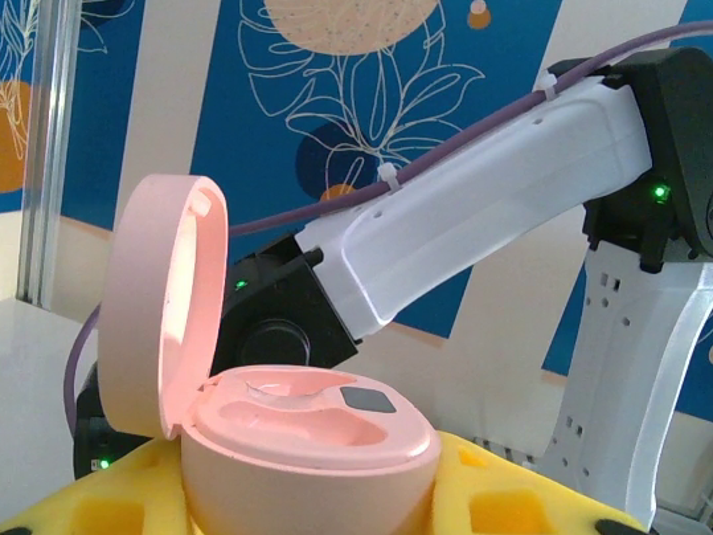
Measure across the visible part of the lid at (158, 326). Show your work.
Physical size: about 4.2 cm
Endpoints: (144, 434), (178, 177)
Size in the image = sqrt((178 - 144)^2 + (434 - 177)^2) = 259 px
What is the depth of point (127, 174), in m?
0.78
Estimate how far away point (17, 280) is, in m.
0.84
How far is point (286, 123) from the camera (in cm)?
70.4
